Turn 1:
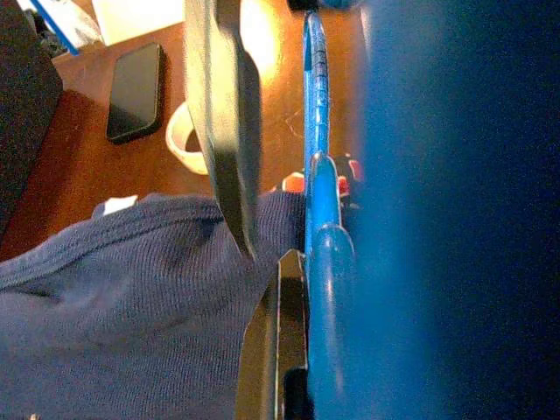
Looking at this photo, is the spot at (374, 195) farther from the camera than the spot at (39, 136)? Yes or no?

No.

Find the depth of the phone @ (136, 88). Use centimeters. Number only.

45.2

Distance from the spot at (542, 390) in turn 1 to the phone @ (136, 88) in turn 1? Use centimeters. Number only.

49.1

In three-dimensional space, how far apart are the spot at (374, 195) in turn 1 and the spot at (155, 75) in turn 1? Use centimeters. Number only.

45.3

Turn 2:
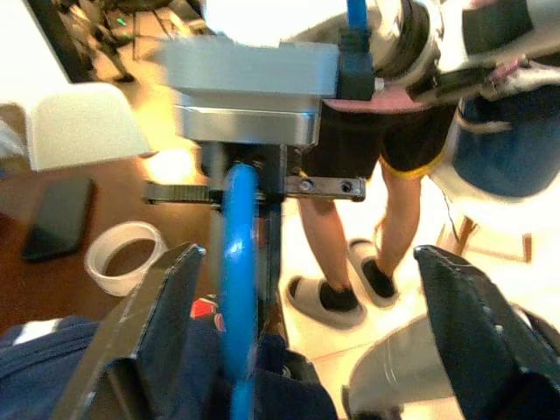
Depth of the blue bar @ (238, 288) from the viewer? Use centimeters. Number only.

9.9

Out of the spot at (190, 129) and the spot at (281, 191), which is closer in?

spot at (190, 129)

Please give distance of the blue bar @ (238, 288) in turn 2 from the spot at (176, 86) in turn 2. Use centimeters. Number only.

6.6

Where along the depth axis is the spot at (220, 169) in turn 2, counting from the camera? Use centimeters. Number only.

14.3

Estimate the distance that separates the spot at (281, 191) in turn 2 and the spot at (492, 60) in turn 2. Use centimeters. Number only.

20.7

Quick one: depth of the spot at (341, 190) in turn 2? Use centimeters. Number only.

16.1

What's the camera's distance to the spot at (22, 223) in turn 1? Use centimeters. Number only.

40.7

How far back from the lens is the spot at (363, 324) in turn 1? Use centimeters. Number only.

6.1

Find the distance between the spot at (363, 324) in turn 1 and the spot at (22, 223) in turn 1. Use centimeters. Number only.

46.5

